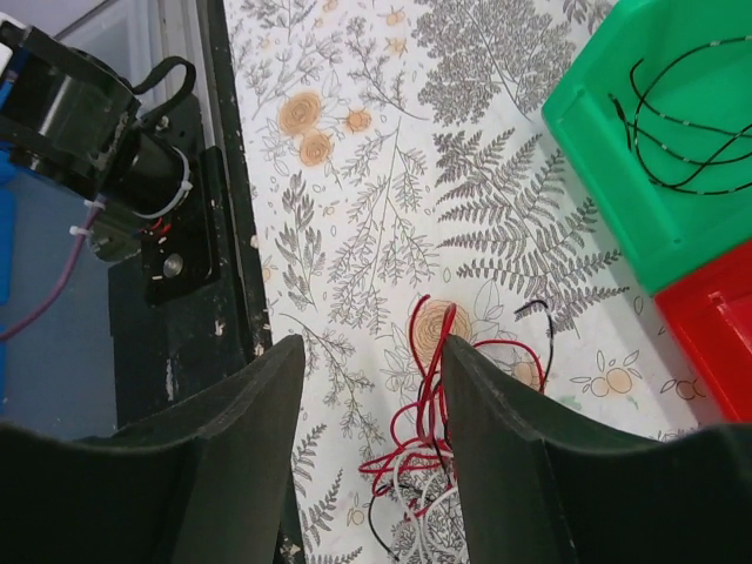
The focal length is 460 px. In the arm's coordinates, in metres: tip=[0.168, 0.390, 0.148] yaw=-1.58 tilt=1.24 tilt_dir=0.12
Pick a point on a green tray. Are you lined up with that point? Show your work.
Green tray: pixel (670, 232)
Spot straight below the gripper: (456, 393)
Error right in the picture ~ 0.110 m
Error up in the picture ~ 0.060 m
Picture right, in the arm's axes = (cos(yaw), sin(yaw)) = (cos(-1.58), sin(-1.58)) = (-0.009, -1.000)
Picture up, in the arm's axes = (-sin(yaw), cos(yaw)) = (1.000, -0.009)
Move = error right * picture right + error up * picture up = 0.110 * (-0.009, -1.000) + 0.060 * (1.000, -0.009) = (0.059, -0.111) m
Goal = tip + move = (0.168, 0.390) + (0.059, -0.111) = (0.227, 0.279) m
Length of the move = sqrt(0.059**2 + (-0.111)**2) = 0.126 m
Lined up (within 0.02 m)? 0.126 >= 0.02, so no
